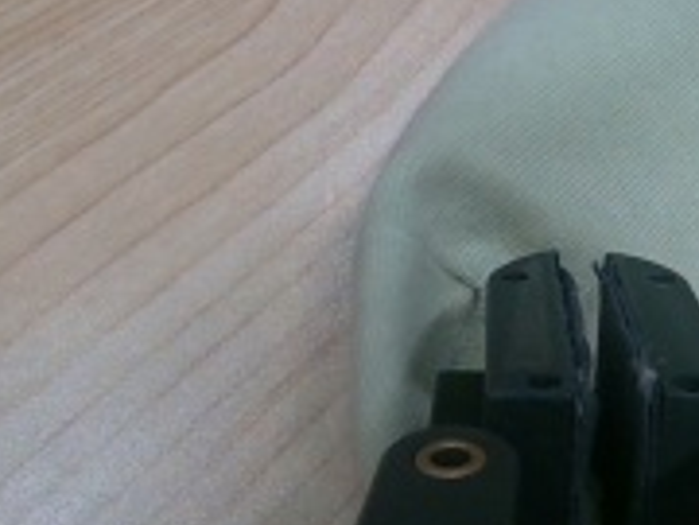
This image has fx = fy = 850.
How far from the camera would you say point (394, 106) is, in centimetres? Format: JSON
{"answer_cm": 13.3}
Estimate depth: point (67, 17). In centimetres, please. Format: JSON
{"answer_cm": 14.6}
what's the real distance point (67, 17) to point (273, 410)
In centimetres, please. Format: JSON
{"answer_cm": 7.6}
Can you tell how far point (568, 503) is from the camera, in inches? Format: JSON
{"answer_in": 2.8}
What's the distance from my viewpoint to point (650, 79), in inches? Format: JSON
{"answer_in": 5.0}
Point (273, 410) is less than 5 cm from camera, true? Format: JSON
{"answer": false}
